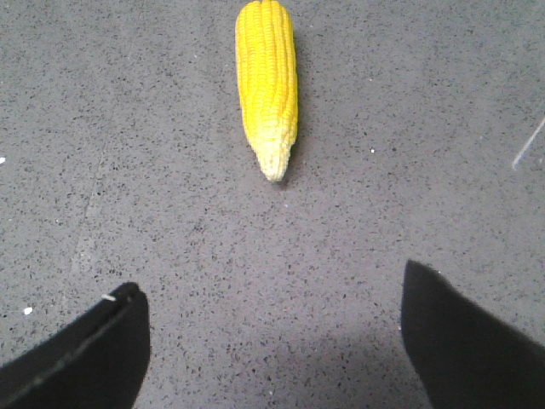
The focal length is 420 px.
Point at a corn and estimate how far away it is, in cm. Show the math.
Pixel: (266, 47)
Opposite edges: (239, 92), (297, 89)
Apparent size = √((297 - 239)² + (92 - 89)²) = 58 px
Actual size ≈ 4.5 cm
Distance = focal length × actual size / apparent size = 420 × 4.5 / 58 = 32.6 cm
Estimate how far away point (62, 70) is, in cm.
39.1
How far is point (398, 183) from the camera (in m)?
0.324
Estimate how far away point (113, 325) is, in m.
0.093
